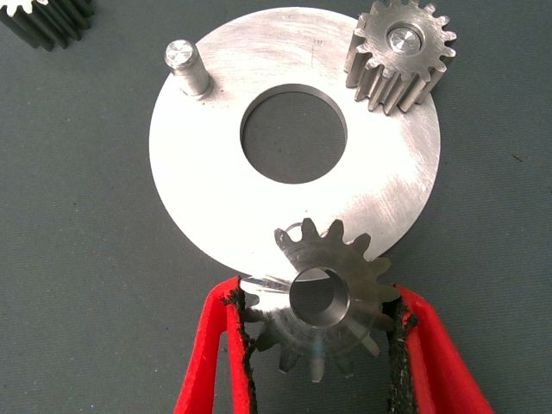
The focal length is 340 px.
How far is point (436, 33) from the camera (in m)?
0.13
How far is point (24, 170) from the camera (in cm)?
16.0
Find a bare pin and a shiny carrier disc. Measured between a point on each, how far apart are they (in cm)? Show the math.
Bare pin: at (187, 69), depth: about 13.6 cm
Shiny carrier disc: at (203, 189), depth: about 15.1 cm
Gap across the image: about 4.8 cm
Depth gap = 15.1 - 13.6 = 1.5 cm
Distance = sqrt(gap across the image^2 + depth gap^2) = sqrt(4.8^2 + 1.5^2) = 5.0 cm
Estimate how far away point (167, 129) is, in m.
0.15
